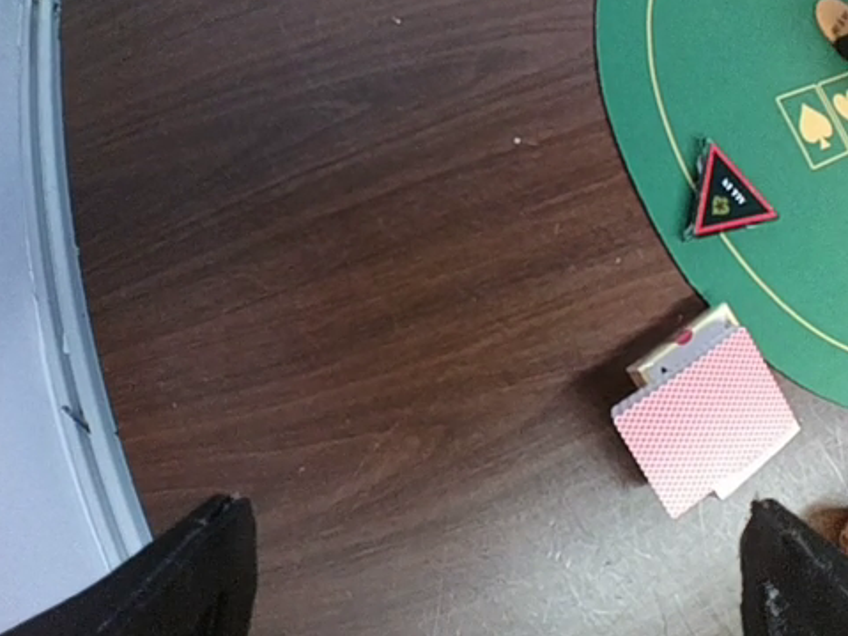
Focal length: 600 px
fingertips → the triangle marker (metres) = 0.293
